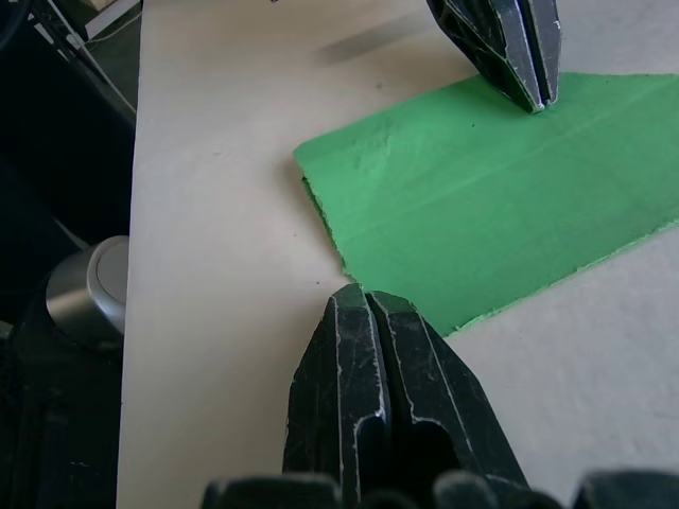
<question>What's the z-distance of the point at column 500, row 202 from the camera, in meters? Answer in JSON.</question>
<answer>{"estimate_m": 0.111}</answer>
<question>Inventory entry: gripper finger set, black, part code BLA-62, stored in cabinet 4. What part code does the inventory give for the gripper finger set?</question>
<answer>The part code is BLA-62.</answer>
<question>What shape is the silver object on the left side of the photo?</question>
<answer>It is shaped like a cylinder with a round, flat end.</answer>
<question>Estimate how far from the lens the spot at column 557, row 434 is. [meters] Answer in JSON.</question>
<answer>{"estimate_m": 0.080}</answer>
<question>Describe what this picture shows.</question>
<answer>A folded green cloth or sheet lies on a pale tabletop between two worn black robot grippers, with a silver cylindrical object in the dark area to the left.</answer>
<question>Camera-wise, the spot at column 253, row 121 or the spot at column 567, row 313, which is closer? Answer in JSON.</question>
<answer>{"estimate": "spot at column 567, row 313"}</answer>
